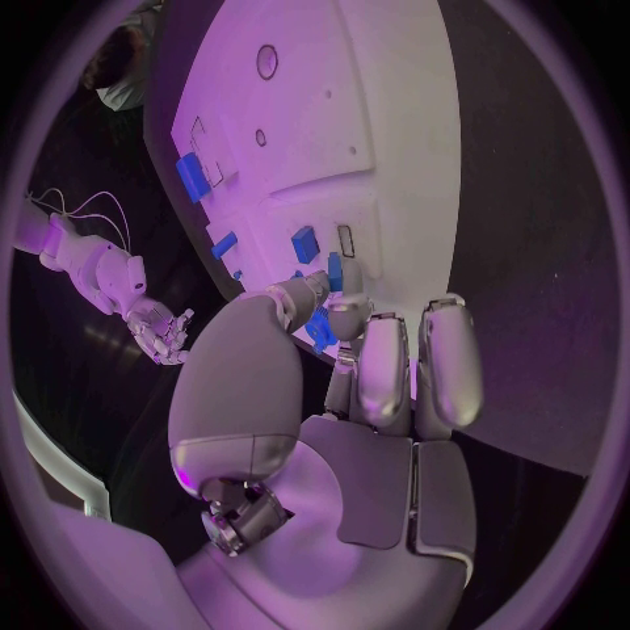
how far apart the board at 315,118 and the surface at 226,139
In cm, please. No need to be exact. approx. 12 centimetres
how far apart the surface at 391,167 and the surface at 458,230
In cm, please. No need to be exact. approx. 5 centimetres
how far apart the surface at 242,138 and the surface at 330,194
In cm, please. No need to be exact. approx. 10 centimetres
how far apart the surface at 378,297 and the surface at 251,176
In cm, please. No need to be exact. approx. 16 centimetres
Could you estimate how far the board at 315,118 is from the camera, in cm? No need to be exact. approx. 8 centimetres
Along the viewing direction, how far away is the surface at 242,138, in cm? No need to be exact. approx. 13 centimetres
